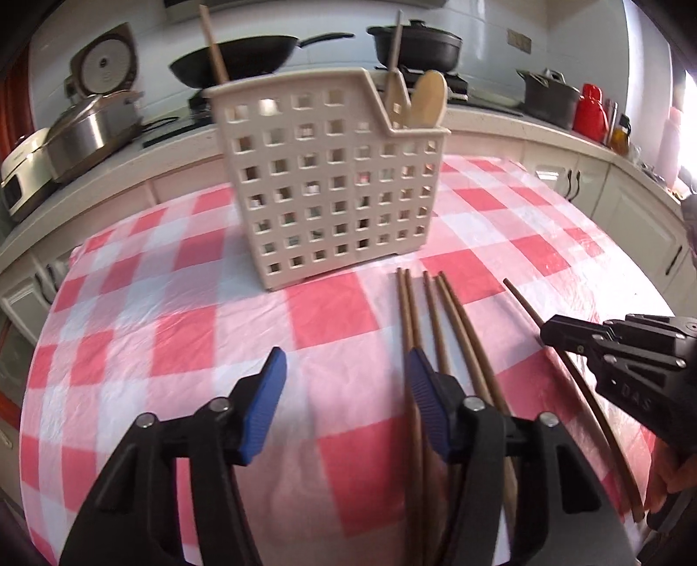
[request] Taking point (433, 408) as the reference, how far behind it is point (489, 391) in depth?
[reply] 0.055 meters.
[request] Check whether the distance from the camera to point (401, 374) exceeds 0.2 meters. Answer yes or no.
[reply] no
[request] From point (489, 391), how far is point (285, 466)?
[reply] They're about 0.124 meters apart.
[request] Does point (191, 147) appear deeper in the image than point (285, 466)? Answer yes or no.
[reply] yes
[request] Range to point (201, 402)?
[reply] Close to 0.138 meters.
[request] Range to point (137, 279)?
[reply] I'd say 0.221 meters.
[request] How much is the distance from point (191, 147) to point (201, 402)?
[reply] Estimated: 0.330 meters.
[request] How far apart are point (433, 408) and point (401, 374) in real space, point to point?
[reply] 0.071 meters
